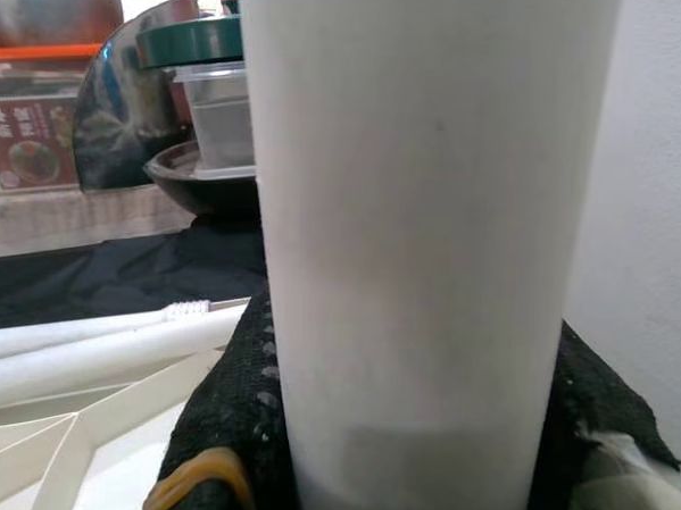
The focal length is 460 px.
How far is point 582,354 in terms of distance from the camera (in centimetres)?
6.9

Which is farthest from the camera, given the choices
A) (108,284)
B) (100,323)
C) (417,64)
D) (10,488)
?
(108,284)

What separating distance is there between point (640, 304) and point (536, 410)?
348 mm

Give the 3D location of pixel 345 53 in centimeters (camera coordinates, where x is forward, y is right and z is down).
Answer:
(4.9, 0.1, -2.1)

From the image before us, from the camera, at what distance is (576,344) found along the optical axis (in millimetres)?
71

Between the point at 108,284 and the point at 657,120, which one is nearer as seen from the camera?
the point at 657,120

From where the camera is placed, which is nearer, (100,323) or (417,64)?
(417,64)

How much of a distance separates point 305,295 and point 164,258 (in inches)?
23.46

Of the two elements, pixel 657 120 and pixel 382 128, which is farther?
pixel 657 120

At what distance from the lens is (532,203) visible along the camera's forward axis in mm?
54

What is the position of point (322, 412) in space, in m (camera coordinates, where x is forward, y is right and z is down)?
(0.056, -0.002, 0.019)

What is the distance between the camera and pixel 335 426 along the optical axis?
0.056 meters

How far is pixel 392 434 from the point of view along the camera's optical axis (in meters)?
0.055

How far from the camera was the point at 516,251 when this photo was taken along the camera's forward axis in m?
0.056

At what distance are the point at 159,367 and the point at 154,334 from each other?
0.081 feet

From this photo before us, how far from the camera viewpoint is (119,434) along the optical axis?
0.297m

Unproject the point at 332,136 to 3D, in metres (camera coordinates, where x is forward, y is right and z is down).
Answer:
(0.053, -0.001, -0.014)

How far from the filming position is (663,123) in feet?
0.991

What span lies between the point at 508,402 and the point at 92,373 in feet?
1.131

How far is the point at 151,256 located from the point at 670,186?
56.7 centimetres

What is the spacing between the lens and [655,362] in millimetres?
338

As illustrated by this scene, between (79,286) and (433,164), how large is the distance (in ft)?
1.971

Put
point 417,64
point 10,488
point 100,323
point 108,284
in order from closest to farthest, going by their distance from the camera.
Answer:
point 417,64 → point 10,488 → point 100,323 → point 108,284
